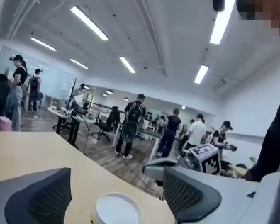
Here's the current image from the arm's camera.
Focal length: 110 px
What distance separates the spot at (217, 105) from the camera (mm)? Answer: 4700 mm
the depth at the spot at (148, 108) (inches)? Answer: 224.1 in
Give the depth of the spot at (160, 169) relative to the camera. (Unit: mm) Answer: 238 mm
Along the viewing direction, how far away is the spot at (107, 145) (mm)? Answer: 3025 mm
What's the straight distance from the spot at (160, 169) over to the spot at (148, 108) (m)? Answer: 5.480 m
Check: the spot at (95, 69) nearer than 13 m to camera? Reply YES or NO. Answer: YES
